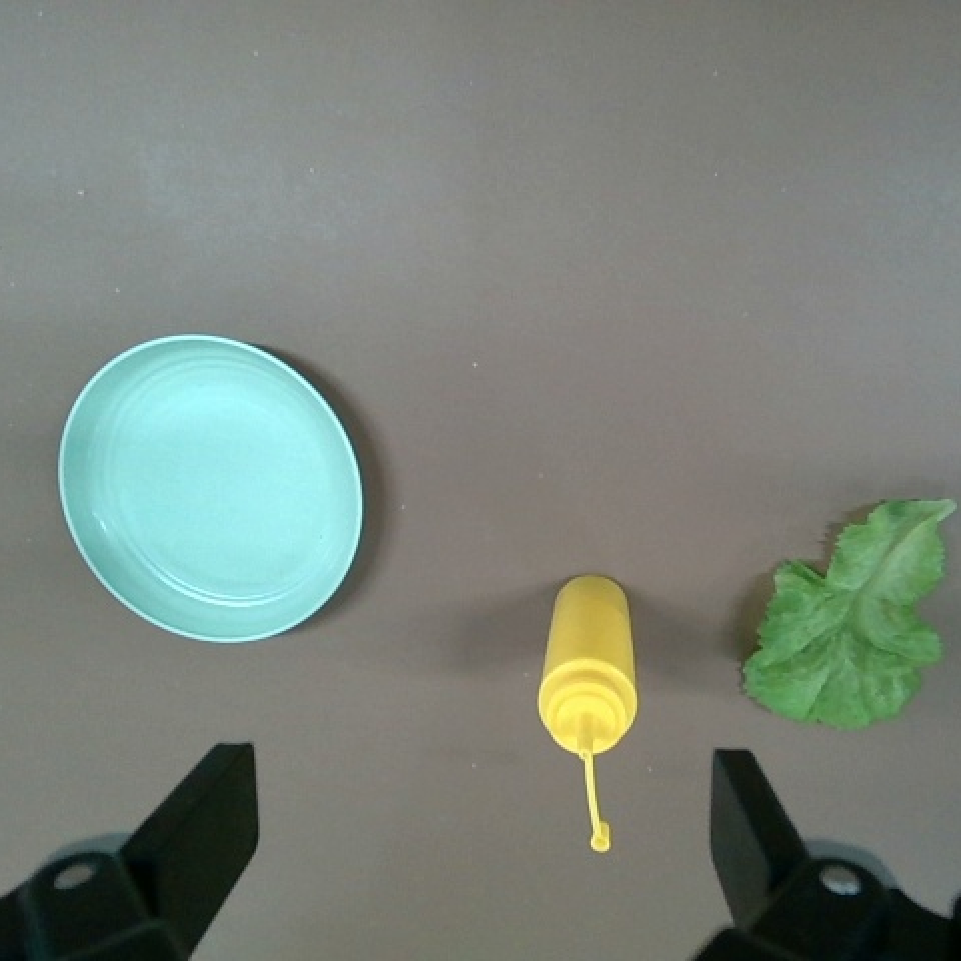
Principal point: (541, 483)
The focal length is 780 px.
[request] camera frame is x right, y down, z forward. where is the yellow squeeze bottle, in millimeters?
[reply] 19, 88, 312
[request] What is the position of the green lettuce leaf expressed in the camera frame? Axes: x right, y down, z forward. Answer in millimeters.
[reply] 192, 102, 486
